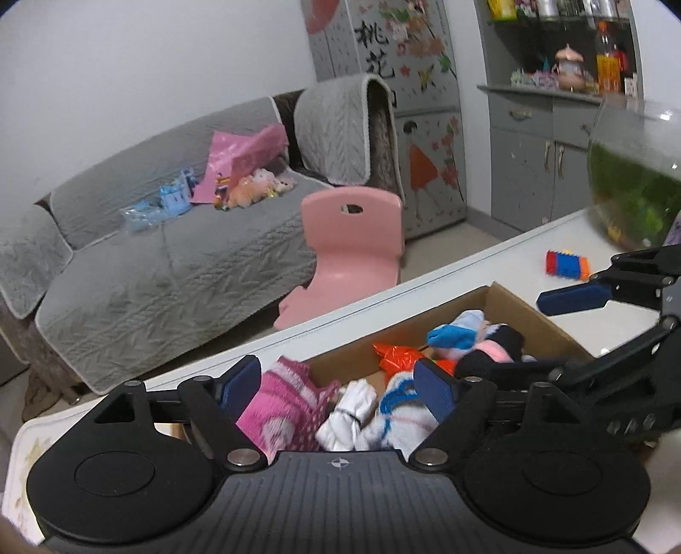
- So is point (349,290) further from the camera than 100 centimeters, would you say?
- No.
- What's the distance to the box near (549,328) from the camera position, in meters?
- Somewhere near 0.231 meters.
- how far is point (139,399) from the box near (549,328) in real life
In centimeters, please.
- Roughly 28.6 centimeters.
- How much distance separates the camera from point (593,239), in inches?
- Estimated at 16.0 inches.
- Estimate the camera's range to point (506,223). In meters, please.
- It's roughly 1.261 meters from the lens.
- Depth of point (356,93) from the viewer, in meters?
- About 0.798 meters.
